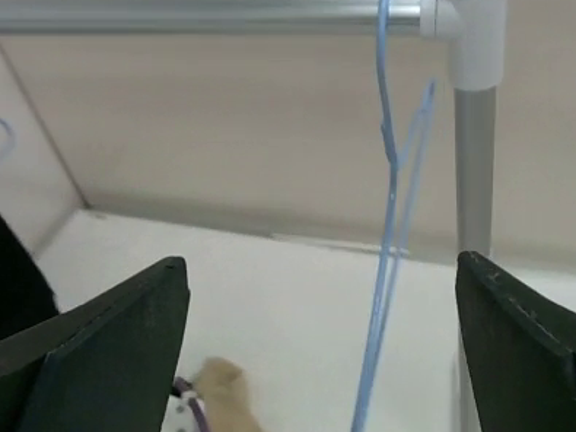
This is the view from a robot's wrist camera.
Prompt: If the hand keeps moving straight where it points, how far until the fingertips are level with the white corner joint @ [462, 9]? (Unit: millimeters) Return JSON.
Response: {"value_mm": 127}

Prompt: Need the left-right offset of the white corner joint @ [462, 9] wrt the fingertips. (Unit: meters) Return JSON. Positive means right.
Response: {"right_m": 0.056}

